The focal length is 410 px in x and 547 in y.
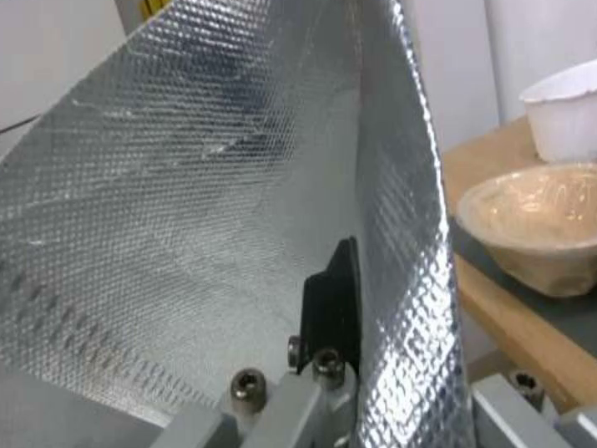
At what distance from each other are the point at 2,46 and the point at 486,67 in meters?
2.157

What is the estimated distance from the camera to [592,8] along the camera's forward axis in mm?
920

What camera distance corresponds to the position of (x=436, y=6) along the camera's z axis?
1245mm

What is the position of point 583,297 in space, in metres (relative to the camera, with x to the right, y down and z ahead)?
(0.265, 0.051, 0.355)

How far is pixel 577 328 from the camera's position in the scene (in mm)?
326

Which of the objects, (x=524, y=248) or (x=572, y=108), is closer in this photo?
(x=524, y=248)

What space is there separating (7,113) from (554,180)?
241.3cm

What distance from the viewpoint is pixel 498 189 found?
0.468 meters

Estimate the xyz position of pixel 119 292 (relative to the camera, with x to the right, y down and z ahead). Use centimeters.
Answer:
(-7.3, 2.1, 17.0)

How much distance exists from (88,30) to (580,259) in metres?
2.234

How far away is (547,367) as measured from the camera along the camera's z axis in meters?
0.306

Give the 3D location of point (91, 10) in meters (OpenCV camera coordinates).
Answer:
(-0.977, -0.758, 2.016)

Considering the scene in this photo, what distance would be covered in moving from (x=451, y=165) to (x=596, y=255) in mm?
538

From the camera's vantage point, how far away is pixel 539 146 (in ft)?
2.167

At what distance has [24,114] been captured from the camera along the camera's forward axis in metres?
2.109

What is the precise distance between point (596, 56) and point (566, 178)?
0.727 metres

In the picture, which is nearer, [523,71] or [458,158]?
[458,158]

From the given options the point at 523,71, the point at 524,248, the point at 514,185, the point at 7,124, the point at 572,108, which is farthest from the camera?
the point at 7,124

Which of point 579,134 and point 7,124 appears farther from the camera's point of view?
point 7,124

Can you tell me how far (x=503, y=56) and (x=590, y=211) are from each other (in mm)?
1063

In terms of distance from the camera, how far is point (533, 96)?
69.4cm

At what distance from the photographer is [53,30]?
2024 millimetres

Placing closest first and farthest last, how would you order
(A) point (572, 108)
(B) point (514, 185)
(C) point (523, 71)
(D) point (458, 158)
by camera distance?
(B) point (514, 185), (A) point (572, 108), (D) point (458, 158), (C) point (523, 71)
